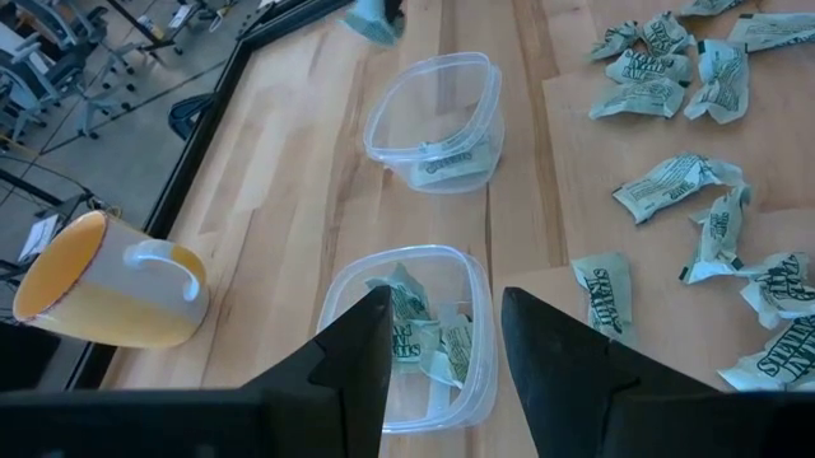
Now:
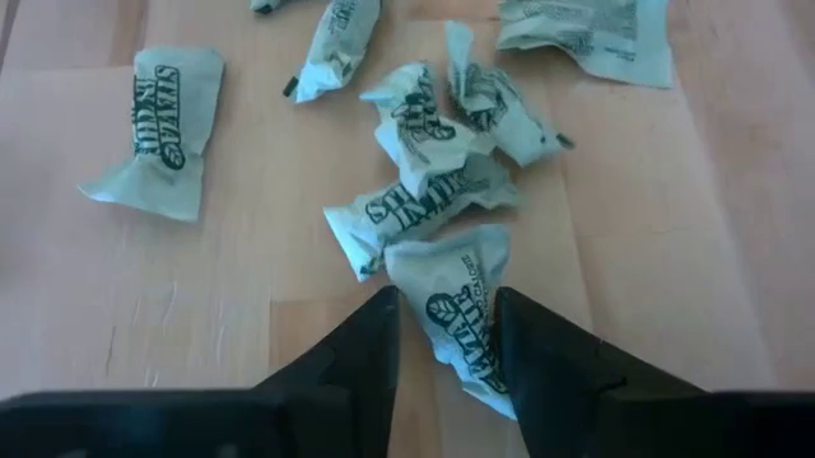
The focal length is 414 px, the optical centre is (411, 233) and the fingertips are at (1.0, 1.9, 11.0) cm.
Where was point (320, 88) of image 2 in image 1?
[711, 274]
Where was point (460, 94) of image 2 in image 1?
out of view
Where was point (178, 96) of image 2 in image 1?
[610, 286]
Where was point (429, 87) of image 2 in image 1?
[795, 266]
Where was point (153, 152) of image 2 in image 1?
[609, 323]
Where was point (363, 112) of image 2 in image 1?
[737, 283]
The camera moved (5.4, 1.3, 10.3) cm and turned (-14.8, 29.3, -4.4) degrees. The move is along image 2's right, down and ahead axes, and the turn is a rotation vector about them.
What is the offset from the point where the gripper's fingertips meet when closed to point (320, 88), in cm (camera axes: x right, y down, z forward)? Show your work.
In image 1: (711, 274)
Lens distortion: small
Without the rotation = (711, 274) rotated by (14.8, -29.3, 4.4) degrees = (460, 178)
Parallax in x = 460 − 320 = 140 px
Pixels from centre = 460 − 411 = 49 px
Depth = (focal length × move right − pixels from centre × move ahead) / parallax = (414 × 5.4 − 49 × 10.3) / 140 = (2235.6 − 504.7) / 140 = 1730.9 / 140 = 12.4 cm
Right of the camera = (x − centre x) × depth / focal length = (320 − 411) × 12.4 / 414 = -2.7 cm
Down from the camera = (y − centre y) × depth / focal length = (88 − 233) × 12.4 / 414 = -4.3 cm
From the fingertips = (right, down, depth) − fingertips = (-2.7, -4.3, 12.4) − (1.0, 1.9, 11.0) = (-3.7, -6.2, 1.4) cm
Between the fingers? no
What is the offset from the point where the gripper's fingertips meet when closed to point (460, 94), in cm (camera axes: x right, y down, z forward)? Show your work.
In image 1: out of view, so can't triangulate
Depth by eye ≈ 11.9 cm
Right of the camera = (x − centre x) × depth / focal length = (460 − 411) × 11.9 / 414 = 1.4 cm
Down from the camera = (y − centre y) × depth / focal length = (94 − 233) × 11.9 / 414 = -4.0 cm
From the fingertips = (right, down, depth) − fingertips = (1.4, -4.0, 11.9) − (1.0, 1.9, 11.0) = (0.4, -5.9, 0.9) cm
Between the fingers? no
